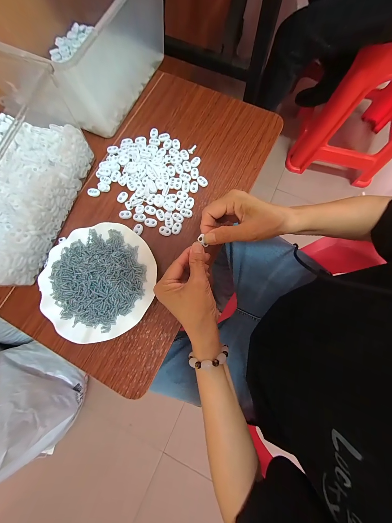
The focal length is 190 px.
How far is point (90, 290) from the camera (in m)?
0.310
